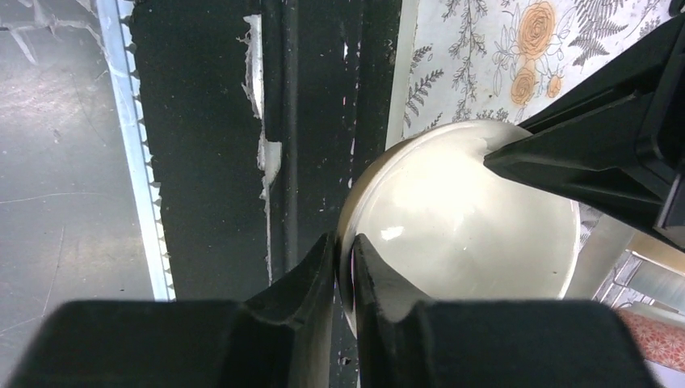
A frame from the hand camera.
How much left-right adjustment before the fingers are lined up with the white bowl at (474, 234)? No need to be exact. Right: 0.07 meters
